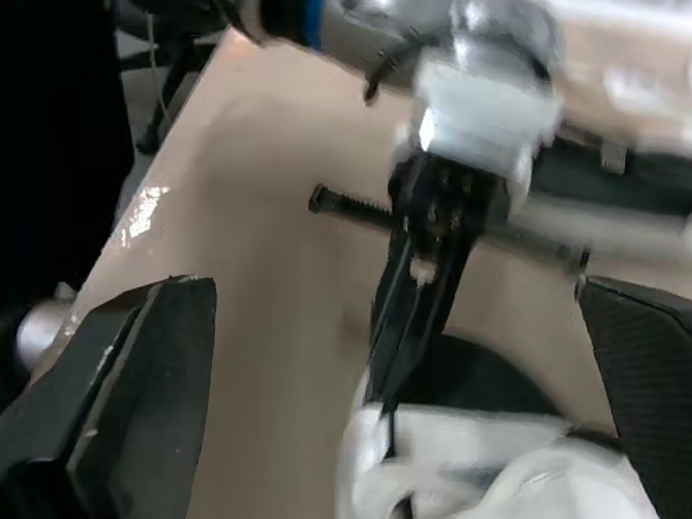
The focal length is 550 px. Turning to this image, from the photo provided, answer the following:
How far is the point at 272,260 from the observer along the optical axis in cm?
28.6

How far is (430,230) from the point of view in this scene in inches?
8.56

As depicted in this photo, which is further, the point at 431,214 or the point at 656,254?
the point at 656,254

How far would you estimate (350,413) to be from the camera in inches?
9.07

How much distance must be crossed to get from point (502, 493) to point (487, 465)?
2.3 centimetres

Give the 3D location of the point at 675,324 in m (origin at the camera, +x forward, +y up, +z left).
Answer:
(0.074, -0.009, -0.045)

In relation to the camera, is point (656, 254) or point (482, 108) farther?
point (656, 254)

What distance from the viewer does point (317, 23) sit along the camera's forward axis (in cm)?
27.1

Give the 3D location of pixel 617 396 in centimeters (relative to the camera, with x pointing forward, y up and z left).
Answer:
(9.0, -2.3, -4.5)

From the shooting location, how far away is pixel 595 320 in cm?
9.8

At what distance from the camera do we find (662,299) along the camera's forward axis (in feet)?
0.27

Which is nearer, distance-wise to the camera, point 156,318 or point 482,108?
point 156,318

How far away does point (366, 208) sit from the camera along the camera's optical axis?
0.25 meters

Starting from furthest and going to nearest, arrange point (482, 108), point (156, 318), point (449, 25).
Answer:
point (449, 25), point (482, 108), point (156, 318)

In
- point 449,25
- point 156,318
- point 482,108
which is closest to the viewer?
point 156,318

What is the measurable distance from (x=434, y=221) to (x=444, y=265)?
19 millimetres

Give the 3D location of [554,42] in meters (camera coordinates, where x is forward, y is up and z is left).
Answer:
(0.255, 0.104, -0.100)

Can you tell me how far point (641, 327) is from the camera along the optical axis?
0.08 metres

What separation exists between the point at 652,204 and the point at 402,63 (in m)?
0.16

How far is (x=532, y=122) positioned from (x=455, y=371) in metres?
0.11

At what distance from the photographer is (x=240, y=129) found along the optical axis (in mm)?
365

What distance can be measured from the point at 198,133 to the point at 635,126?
1.118 feet
